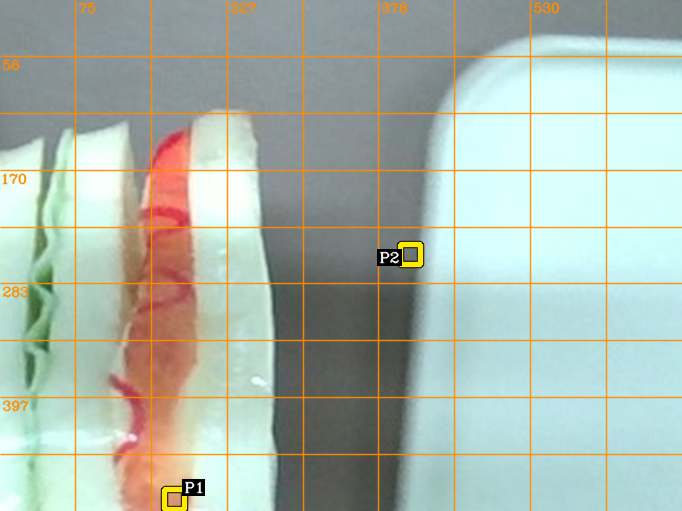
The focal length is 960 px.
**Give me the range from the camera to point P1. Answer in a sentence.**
The camera is 12.5 cm from point P1.

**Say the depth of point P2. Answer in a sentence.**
It's about 31.5 cm away.

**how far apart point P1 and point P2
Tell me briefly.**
approx 19.8 cm

